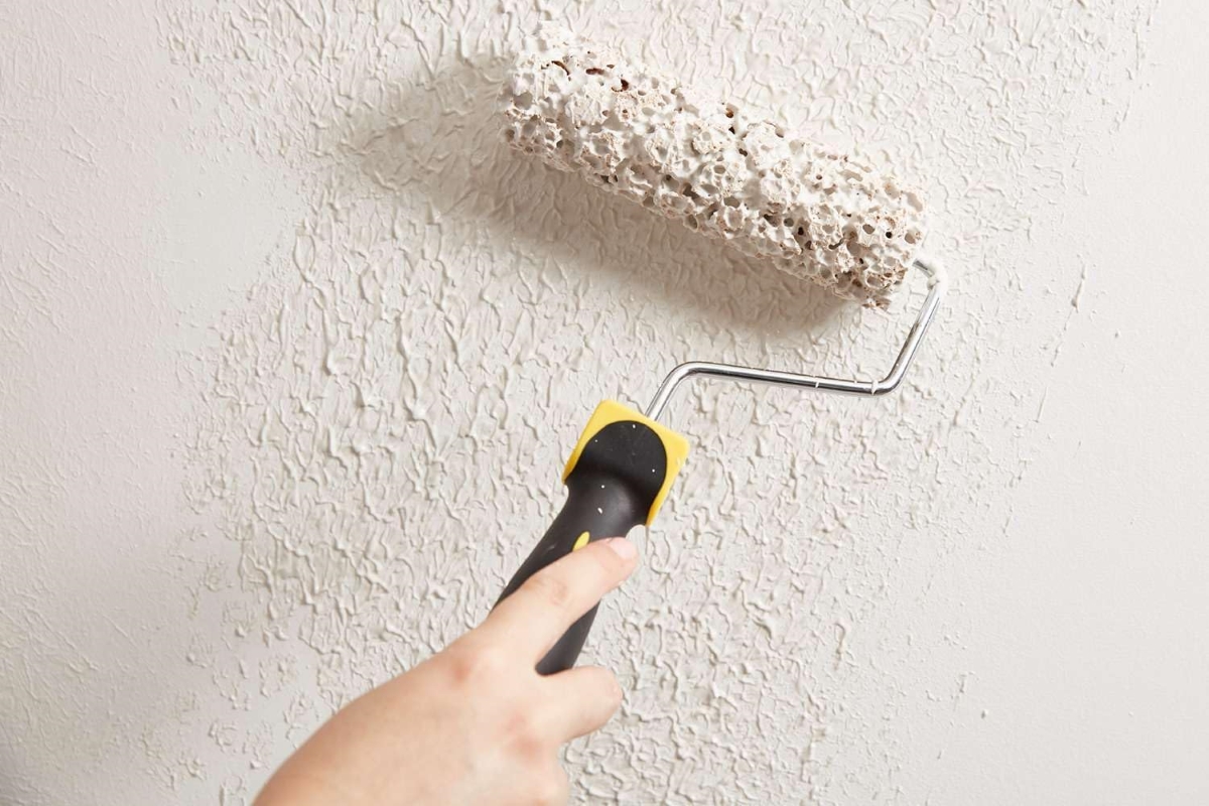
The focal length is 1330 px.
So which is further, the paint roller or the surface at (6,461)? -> the surface at (6,461)
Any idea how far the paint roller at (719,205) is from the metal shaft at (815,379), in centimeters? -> 8.5 cm
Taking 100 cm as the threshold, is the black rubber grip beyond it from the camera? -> no
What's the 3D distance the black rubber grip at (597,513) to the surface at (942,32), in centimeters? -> 26.2 cm
